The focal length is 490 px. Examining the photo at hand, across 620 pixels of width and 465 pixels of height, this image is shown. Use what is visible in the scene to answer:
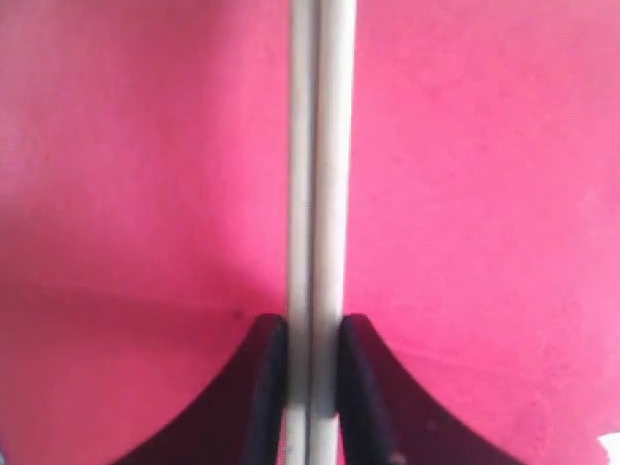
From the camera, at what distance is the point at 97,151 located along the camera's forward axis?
12.6 centimetres

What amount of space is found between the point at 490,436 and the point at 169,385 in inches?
3.80

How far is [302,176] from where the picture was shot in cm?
9.7

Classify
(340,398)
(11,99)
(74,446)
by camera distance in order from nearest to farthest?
1. (340,398)
2. (11,99)
3. (74,446)

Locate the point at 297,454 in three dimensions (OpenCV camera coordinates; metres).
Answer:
(-0.002, 0.028, 0.065)

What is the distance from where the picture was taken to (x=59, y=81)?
12.1 cm

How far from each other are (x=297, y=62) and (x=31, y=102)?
7.3cm

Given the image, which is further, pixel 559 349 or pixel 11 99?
pixel 559 349

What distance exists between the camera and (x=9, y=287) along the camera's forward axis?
0.13 meters

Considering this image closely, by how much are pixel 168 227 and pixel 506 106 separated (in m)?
0.10

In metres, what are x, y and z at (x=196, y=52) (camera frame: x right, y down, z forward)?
(-0.028, -0.045, 0.122)

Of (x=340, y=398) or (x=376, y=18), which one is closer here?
(x=340, y=398)

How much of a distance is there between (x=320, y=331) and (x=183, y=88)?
69 millimetres

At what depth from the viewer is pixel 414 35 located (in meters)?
0.12

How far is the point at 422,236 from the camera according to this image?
0.452 feet

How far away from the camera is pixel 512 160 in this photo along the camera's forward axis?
13.5 cm

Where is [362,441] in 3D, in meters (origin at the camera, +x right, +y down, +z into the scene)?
(0.007, 0.029, 0.069)

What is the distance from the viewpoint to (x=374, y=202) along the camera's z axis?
5.29 inches

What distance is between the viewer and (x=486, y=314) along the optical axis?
14.5 centimetres

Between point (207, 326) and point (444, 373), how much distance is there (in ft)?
0.23

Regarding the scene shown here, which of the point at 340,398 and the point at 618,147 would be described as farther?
the point at 618,147

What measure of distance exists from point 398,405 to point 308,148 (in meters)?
0.05

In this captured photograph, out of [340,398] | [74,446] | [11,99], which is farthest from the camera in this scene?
[74,446]
